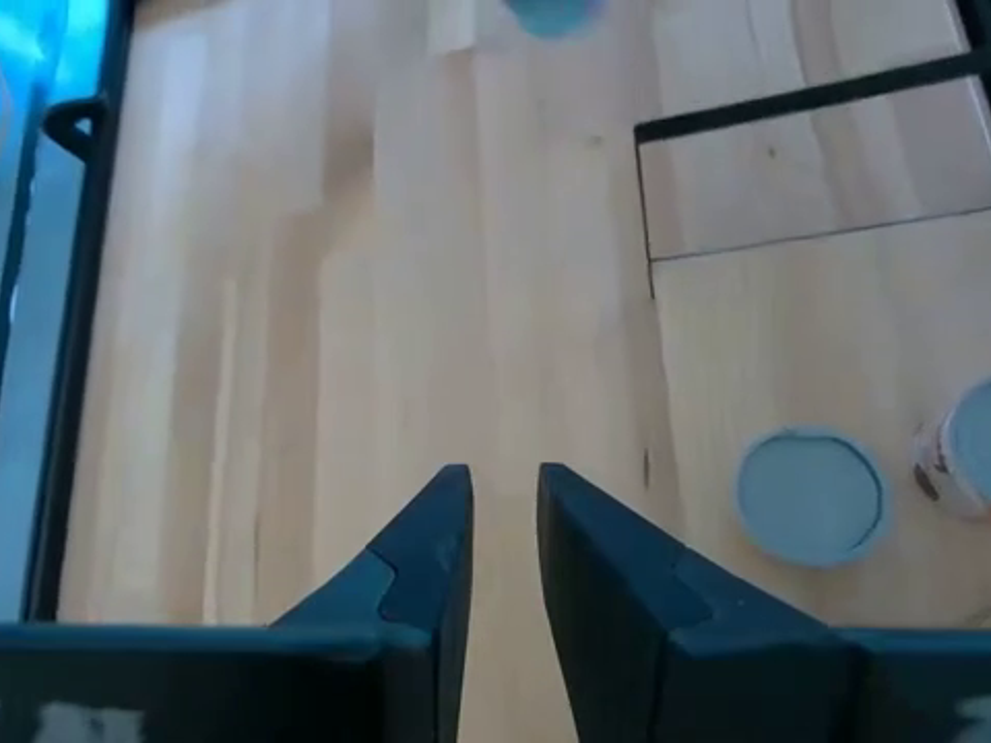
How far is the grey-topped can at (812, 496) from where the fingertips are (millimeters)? Looks like 262 millimeters.
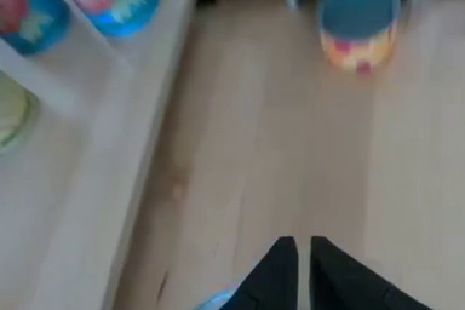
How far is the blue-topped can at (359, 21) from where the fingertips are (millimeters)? Looks like 259 millimeters.
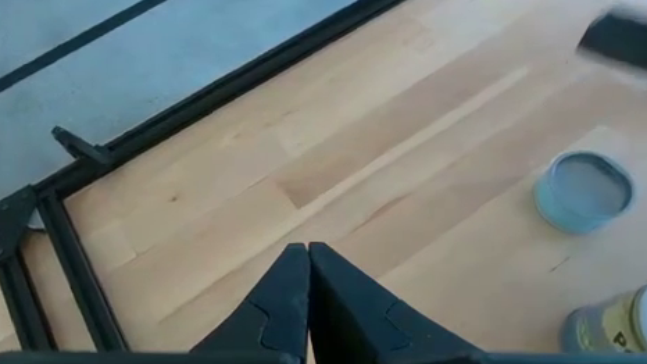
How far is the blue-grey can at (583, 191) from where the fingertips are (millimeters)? Looks like 377 millimeters.
